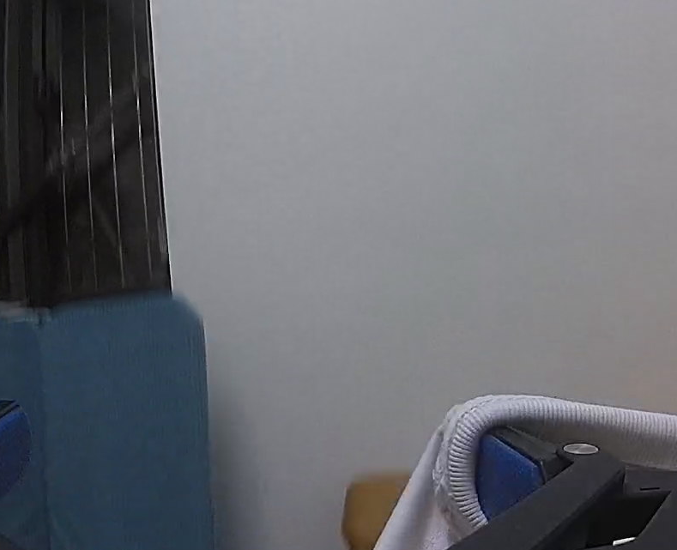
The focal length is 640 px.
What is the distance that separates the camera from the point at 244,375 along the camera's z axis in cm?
119.6

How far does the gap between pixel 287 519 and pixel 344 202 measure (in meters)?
0.605

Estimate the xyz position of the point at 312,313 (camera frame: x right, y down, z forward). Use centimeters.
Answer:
(-4.7, 7.1, 117.4)

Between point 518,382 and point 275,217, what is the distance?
540 mm

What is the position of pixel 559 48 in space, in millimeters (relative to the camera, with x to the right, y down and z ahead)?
(425, -412, 1096)

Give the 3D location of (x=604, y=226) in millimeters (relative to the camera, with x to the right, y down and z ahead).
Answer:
(474, -82, 1066)

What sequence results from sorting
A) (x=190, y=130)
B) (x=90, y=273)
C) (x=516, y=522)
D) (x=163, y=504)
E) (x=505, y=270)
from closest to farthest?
1. (x=516, y=522)
2. (x=163, y=504)
3. (x=505, y=270)
4. (x=190, y=130)
5. (x=90, y=273)

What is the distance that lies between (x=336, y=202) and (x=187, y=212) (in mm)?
305

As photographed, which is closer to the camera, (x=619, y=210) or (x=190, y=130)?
(x=619, y=210)

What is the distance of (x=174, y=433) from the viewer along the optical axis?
99.9 cm

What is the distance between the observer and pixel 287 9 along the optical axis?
121.6 centimetres

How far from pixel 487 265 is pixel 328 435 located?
41.7 centimetres

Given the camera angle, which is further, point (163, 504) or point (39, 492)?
point (39, 492)

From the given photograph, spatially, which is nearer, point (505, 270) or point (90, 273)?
point (505, 270)

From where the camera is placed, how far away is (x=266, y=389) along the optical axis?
3.886ft

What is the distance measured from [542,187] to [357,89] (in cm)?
38.9

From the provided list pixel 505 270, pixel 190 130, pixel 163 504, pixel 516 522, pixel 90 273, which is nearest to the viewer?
pixel 516 522

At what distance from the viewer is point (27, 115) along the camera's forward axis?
4.764ft

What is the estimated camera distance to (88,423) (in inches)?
41.70

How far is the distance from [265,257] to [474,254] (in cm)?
38.8

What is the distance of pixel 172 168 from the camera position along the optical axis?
4.129ft

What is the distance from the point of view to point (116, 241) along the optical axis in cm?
138.7

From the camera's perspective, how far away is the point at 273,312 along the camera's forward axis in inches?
46.86
